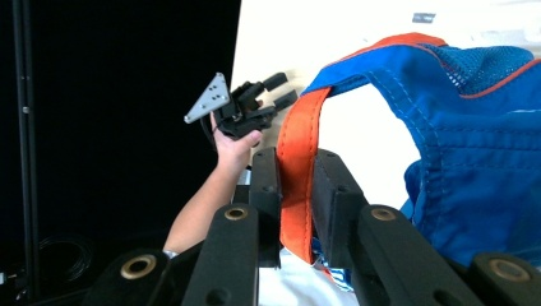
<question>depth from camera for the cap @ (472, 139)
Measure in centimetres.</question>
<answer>9.0 centimetres.</answer>
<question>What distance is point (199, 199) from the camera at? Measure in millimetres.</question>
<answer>504 millimetres.</answer>
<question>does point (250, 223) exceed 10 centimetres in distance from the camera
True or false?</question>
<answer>False.</answer>
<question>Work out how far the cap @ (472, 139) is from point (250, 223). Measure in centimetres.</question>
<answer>7.7 centimetres.</answer>
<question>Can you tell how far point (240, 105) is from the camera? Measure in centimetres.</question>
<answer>46.1 centimetres.</answer>
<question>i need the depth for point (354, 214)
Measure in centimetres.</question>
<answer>7.8 centimetres.</answer>
